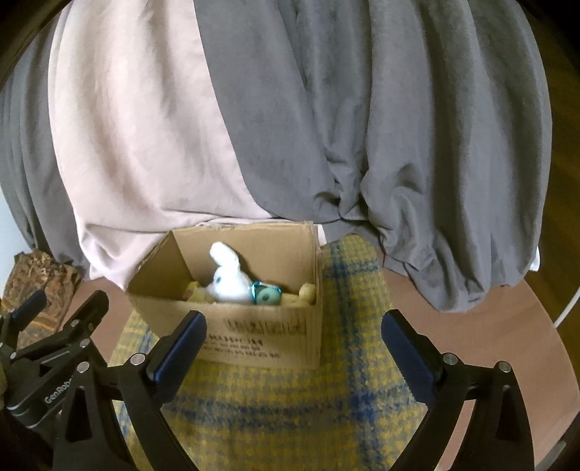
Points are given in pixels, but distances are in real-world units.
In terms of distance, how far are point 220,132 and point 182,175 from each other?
115 mm

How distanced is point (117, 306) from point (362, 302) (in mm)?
528

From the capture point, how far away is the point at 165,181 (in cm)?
36.7

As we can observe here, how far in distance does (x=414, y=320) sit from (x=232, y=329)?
0.974 ft

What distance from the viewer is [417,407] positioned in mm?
206

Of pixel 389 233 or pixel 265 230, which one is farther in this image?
pixel 389 233

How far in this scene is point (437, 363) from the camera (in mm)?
61

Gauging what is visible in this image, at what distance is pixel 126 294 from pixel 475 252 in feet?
1.656

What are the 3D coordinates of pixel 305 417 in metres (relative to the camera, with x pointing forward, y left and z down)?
(0.222, -0.015, 0.211)

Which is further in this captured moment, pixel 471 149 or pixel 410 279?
pixel 410 279

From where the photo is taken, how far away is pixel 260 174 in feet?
1.405

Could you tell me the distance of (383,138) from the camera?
27.7cm

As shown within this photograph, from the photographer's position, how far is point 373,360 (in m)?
0.279

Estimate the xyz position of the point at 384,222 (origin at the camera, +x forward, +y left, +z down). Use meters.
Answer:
(0.402, -0.174, -0.050)

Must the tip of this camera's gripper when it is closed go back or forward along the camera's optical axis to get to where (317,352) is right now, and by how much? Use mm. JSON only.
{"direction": "forward", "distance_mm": 110}

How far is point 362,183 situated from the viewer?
0.350 metres

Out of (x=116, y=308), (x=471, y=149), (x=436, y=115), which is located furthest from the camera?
(x=116, y=308)

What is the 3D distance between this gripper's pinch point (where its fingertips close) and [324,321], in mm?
236

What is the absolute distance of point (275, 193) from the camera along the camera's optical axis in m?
0.445

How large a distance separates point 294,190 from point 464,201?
29.9cm

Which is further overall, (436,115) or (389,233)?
(389,233)

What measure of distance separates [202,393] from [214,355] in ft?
0.212

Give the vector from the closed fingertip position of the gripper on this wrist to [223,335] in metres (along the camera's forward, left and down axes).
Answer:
(0.098, 0.079, 0.059)

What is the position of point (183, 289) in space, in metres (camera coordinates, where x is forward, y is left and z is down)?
(0.348, 0.190, 0.070)

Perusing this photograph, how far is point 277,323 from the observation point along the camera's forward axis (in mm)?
201

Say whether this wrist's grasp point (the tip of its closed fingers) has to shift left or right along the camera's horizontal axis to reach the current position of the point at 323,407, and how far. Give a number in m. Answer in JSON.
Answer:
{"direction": "right", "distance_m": 0.036}

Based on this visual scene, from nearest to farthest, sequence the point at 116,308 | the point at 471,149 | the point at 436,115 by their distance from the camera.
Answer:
the point at 471,149, the point at 436,115, the point at 116,308
